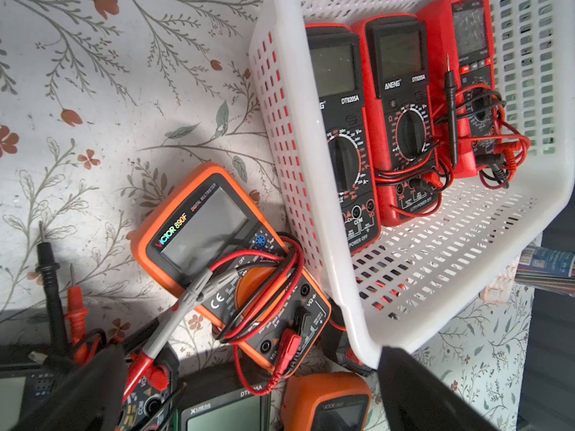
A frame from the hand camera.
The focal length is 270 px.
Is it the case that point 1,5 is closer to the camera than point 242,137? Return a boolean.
True

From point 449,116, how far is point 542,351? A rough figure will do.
Roughly 24 inches.

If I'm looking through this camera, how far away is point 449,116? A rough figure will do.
It's 12 inches away.

